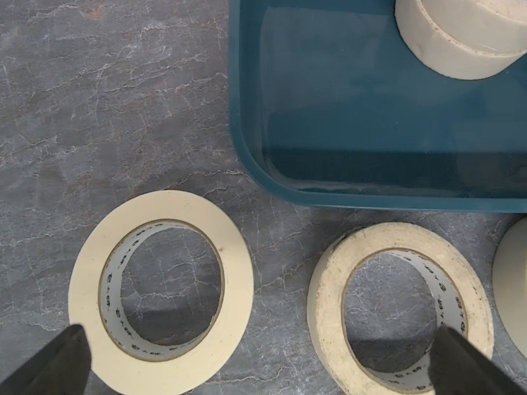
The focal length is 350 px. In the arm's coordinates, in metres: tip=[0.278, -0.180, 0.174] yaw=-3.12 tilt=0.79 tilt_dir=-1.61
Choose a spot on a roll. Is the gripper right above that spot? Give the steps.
Roll: at (147, 369)
Going straight down, the gripper lands at: (242, 304)
Gap right in the image ≈ -0.056 m
Gap up in the image ≈ -0.034 m
Image right, in the arm's axes = (cos(yaw), sin(yaw)) = (cos(-3.12), sin(-3.12)) = (-1.000, -0.022)
Image up, in the arm's axes = (-sin(yaw), cos(yaw)) = (0.022, -1.000)
Move = gap right × image right + gap up × image up = -0.056 × (-1.000, -0.022) + (-0.034) × (0.022, -1.000) = (0.055, 0.035) m
Target = tip + move = (0.278, -0.180) + (0.055, 0.035) = (0.333, -0.145) m
Length of the move = √(0.055² + 0.035²) = 0.065 m
Lined up (within 0.02 m)? 0.065 ≥ 0.02, so no
